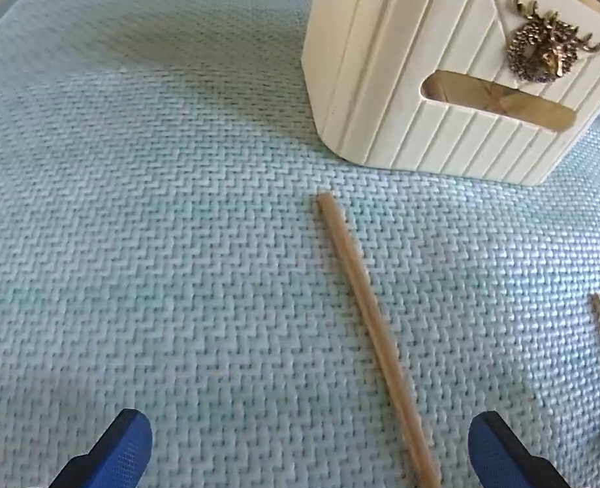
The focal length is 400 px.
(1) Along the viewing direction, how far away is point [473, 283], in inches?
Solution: Point [473, 283] sits about 7.0 inches away.
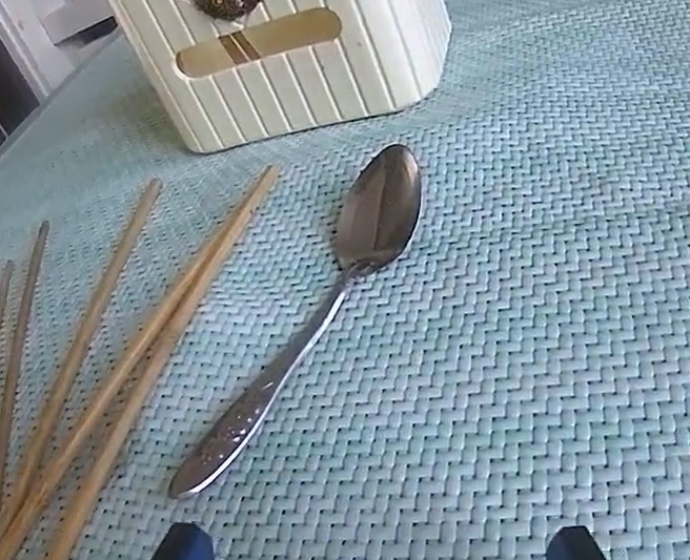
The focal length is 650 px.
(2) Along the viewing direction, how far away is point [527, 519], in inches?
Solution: Point [527, 519] sits about 6.0 inches away.
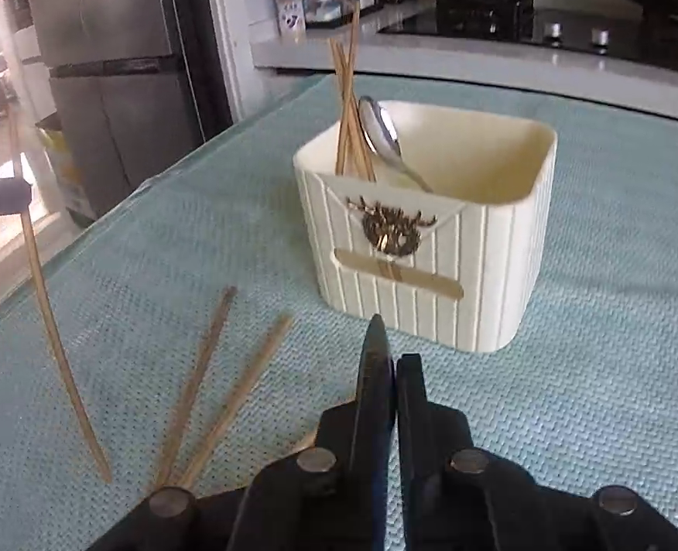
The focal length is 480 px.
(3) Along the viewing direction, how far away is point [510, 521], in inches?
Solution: Point [510, 521] sits about 2.5 inches away.
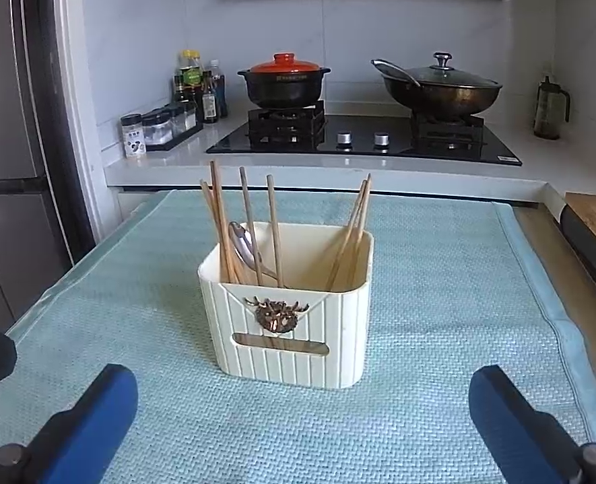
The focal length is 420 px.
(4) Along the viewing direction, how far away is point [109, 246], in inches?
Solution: Point [109, 246] sits about 28.0 inches away.
